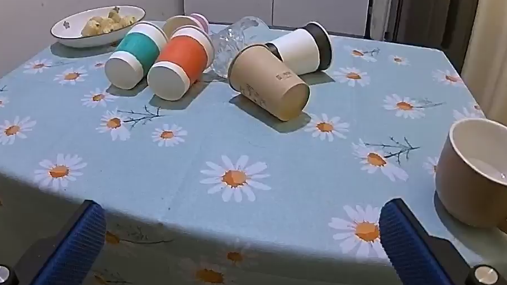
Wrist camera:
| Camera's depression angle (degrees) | 38 |
